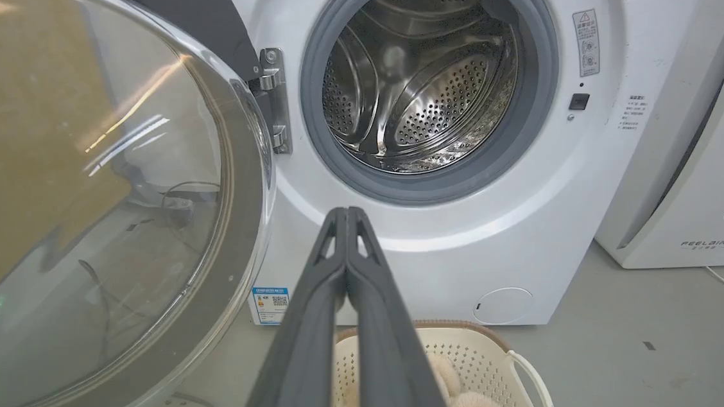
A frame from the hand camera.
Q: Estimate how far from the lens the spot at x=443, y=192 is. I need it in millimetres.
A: roughly 495 mm
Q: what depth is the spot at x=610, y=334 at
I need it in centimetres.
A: roughly 66.4 cm
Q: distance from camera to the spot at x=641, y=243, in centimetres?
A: roughly 76.2 cm
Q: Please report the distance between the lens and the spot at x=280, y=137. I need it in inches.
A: roughly 16.7 in
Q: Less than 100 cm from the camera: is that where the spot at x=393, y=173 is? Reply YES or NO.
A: YES
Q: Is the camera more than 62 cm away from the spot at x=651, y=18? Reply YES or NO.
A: NO
